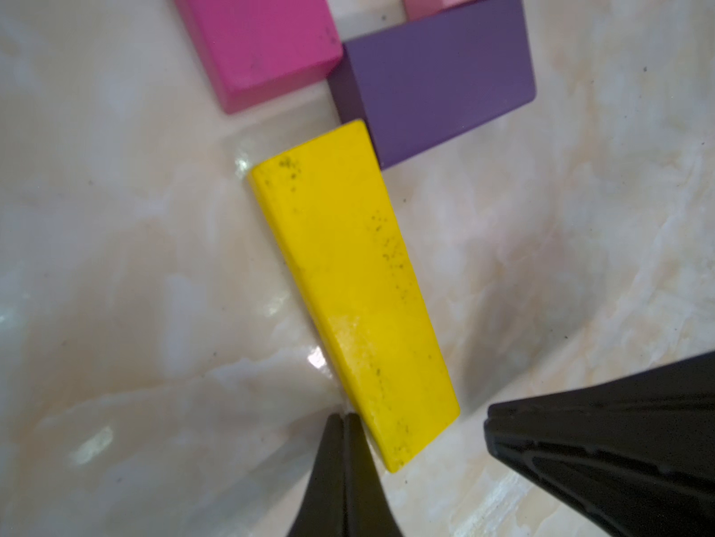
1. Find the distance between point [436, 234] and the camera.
10.5 cm
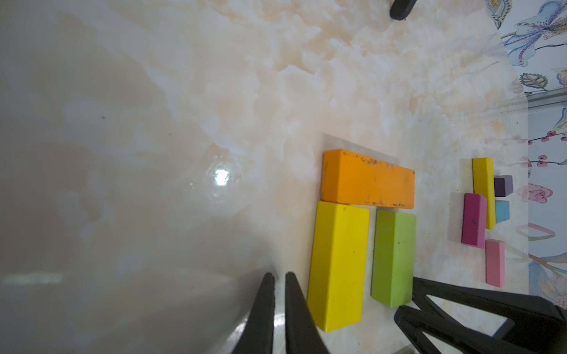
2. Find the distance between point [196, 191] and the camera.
8.1 cm
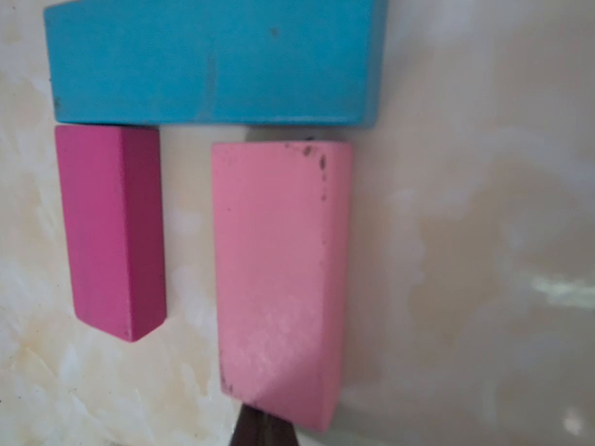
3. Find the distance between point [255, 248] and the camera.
6.9 cm
